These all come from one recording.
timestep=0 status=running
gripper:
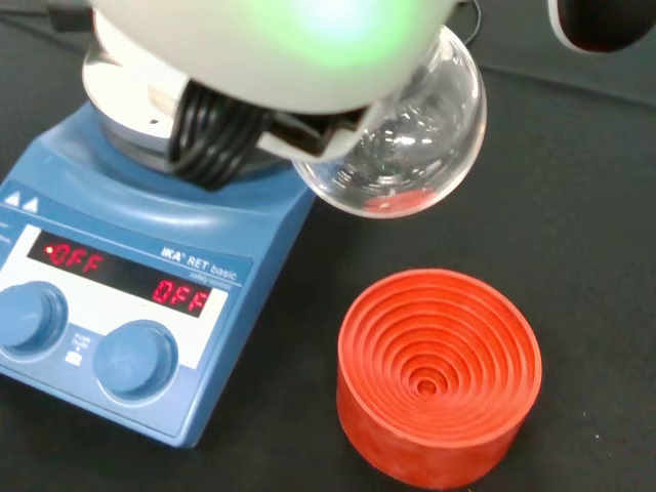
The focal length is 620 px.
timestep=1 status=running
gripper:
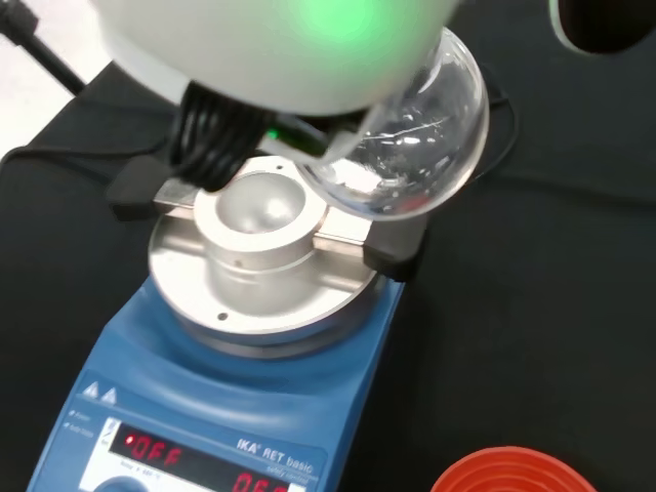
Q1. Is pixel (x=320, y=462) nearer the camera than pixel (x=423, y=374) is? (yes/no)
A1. yes

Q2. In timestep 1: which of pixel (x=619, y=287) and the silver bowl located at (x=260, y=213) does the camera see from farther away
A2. pixel (x=619, y=287)

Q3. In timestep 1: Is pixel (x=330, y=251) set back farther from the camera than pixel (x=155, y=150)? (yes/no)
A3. no

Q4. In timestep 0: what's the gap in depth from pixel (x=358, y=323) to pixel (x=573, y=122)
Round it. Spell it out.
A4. sixteen centimetres

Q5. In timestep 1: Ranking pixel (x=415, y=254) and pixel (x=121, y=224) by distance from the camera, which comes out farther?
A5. pixel (x=121, y=224)

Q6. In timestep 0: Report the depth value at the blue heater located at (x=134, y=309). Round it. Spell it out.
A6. thirty-one centimetres

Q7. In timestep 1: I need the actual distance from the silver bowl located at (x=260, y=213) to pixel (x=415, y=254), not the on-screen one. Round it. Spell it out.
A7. ten centimetres

